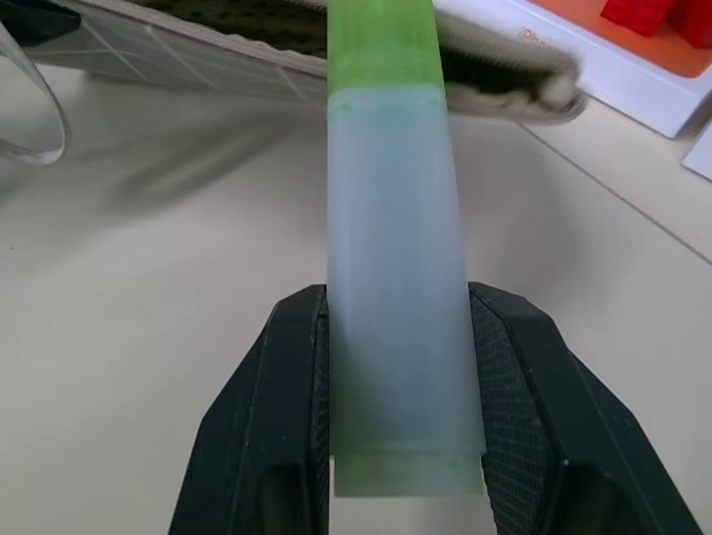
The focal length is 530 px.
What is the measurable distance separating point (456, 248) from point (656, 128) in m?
0.252

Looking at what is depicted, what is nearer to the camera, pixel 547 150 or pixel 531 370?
pixel 531 370

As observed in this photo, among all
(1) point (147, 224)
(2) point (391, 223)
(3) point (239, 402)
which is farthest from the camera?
(1) point (147, 224)

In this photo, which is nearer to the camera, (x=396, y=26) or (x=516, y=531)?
(x=516, y=531)

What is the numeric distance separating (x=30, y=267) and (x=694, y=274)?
0.854 feet

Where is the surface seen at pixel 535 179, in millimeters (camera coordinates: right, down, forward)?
(85, -42, 250)

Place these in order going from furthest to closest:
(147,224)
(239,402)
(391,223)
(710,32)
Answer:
1. (710,32)
2. (147,224)
3. (391,223)
4. (239,402)

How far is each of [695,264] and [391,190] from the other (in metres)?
0.192

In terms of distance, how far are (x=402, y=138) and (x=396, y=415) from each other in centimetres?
5.1

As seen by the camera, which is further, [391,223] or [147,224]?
[147,224]

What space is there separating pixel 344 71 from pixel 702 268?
19.7cm

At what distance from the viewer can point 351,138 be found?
0.100 metres

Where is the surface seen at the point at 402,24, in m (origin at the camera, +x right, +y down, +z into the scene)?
(0.010, -0.051, 0.110)

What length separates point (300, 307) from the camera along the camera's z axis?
0.266 ft

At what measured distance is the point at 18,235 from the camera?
0.187 meters

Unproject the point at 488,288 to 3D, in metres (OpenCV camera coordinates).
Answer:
(0.023, 0.004, 0.090)

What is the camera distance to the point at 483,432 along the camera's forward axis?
0.079m

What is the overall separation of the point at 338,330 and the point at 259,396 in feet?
0.076

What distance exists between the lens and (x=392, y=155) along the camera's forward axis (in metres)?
0.098

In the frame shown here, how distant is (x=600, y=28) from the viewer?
0.300m

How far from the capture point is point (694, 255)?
0.756ft

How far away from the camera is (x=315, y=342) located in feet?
0.237

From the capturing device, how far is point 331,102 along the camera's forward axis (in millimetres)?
104
